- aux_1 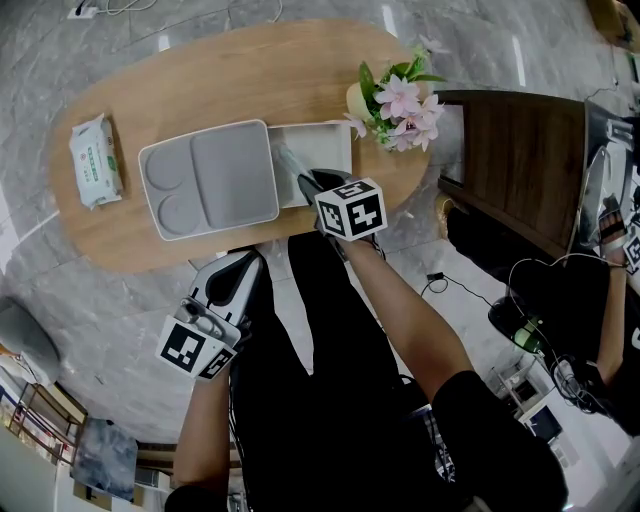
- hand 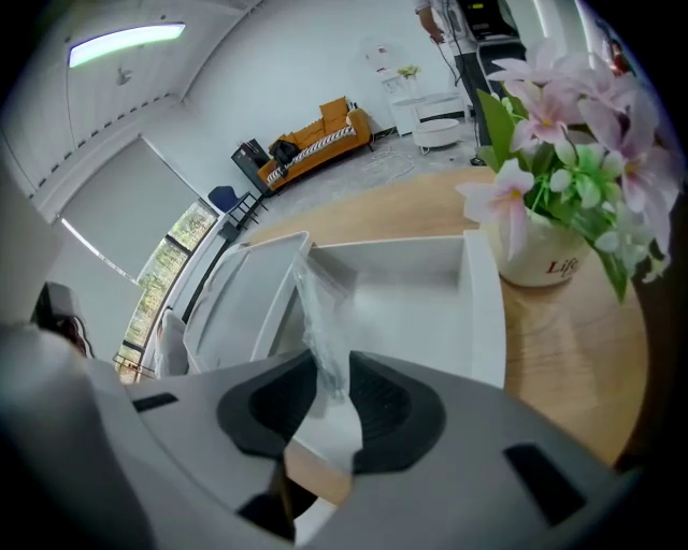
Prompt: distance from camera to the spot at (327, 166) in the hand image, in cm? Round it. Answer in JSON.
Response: {"answer_cm": 221}

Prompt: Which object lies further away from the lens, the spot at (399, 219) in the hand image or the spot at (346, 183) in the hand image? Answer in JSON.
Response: {"answer": "spot at (346, 183) in the hand image"}

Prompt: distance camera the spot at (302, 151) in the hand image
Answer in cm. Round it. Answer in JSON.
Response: {"answer_cm": 199}

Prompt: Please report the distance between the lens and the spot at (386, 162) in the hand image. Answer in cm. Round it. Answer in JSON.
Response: {"answer_cm": 141}

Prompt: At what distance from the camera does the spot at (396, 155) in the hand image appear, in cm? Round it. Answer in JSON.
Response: {"answer_cm": 140}

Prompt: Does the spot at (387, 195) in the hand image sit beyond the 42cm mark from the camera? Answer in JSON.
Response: {"answer": false}

